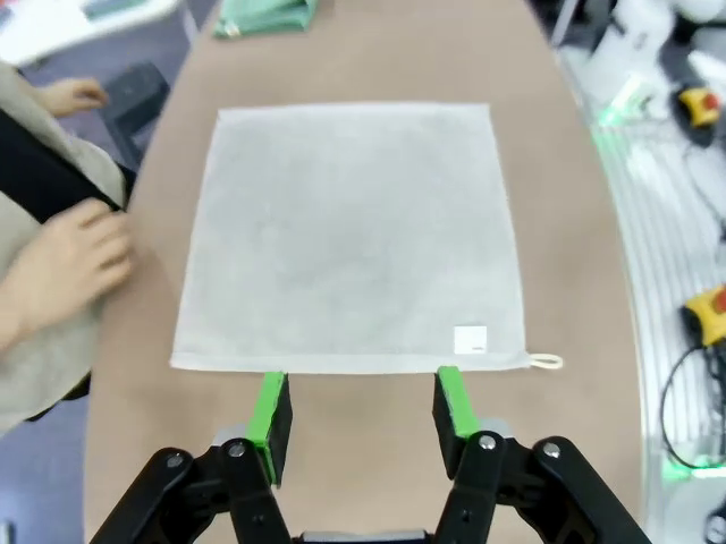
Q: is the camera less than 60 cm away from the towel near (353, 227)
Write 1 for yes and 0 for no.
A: 1
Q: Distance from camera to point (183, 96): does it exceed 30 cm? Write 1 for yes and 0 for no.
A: 1
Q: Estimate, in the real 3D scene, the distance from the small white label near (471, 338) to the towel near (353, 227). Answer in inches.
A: About 6.6 in.
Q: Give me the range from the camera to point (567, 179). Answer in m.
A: About 0.454 m.
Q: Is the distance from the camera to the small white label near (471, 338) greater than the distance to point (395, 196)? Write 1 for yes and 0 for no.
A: 0
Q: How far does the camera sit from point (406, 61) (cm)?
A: About 53.7 cm.
